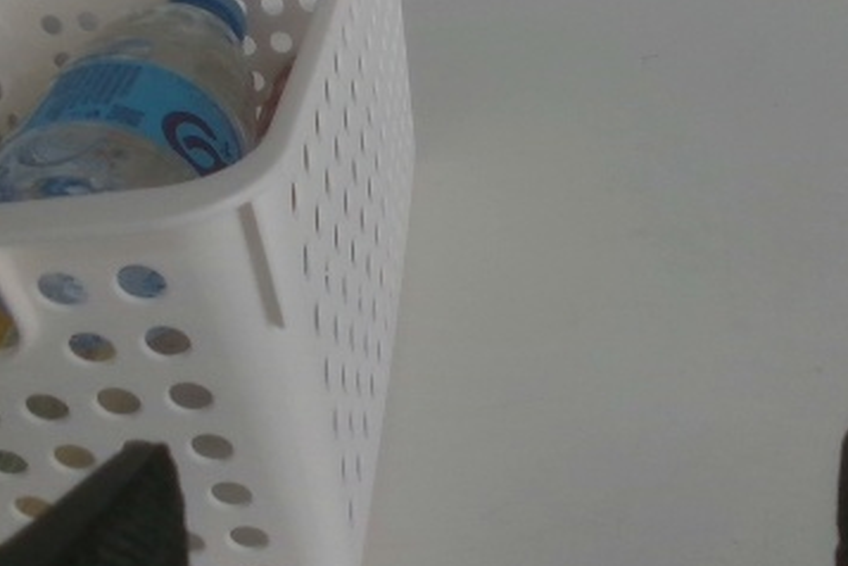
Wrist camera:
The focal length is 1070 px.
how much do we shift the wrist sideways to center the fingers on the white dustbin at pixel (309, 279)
My estimate is 4.2 cm left.
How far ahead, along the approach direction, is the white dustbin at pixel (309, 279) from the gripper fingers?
That'd be 11.2 cm.
